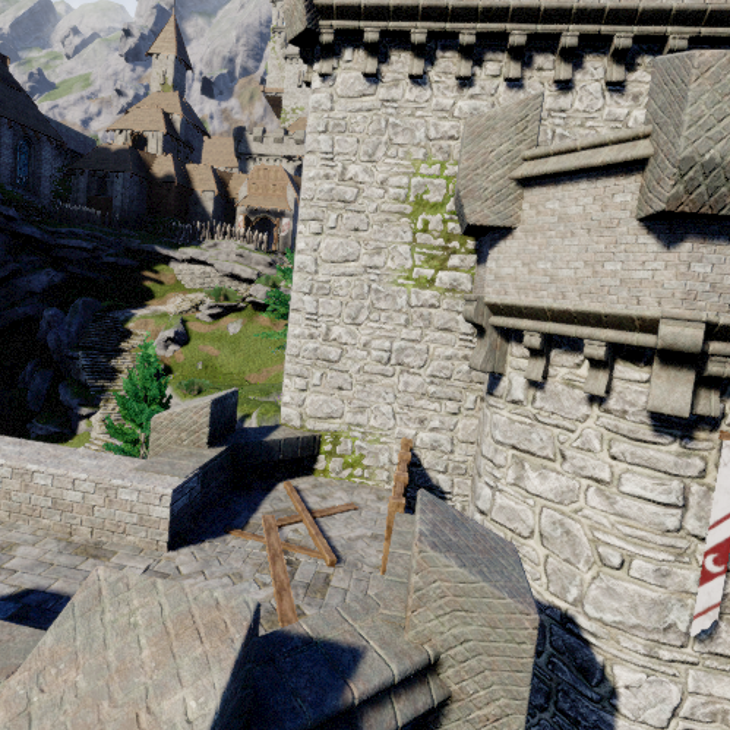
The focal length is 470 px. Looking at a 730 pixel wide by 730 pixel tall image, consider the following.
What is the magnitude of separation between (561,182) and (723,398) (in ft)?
12.8

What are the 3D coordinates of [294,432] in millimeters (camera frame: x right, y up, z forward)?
(-1633, -1519, 10950)

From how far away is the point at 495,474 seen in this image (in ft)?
29.6

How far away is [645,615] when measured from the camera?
720cm

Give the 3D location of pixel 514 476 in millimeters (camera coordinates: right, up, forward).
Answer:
(2695, -1978, 8694)

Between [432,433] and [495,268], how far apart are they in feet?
13.5

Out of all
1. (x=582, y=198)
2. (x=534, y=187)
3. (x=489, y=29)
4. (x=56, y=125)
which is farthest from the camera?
(x=56, y=125)

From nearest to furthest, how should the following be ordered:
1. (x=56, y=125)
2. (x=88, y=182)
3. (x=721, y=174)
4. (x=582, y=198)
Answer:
(x=721, y=174), (x=582, y=198), (x=88, y=182), (x=56, y=125)

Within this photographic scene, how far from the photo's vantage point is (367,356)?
10678 mm

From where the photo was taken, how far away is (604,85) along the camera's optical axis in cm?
926

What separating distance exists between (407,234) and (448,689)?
8098 mm

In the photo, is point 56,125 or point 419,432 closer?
point 419,432

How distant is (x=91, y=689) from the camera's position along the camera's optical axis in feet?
9.93

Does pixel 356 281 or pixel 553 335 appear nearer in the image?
pixel 553 335

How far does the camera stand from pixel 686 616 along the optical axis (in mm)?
7116

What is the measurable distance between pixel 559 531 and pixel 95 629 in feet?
22.9

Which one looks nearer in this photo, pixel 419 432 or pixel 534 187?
pixel 534 187

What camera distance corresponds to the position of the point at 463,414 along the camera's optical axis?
416 inches

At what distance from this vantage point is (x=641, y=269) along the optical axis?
642cm

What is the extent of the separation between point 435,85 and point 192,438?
8900mm

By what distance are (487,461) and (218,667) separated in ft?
22.8

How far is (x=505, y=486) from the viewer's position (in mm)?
8850

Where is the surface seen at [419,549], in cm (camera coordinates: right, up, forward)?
(52, -175, 465)
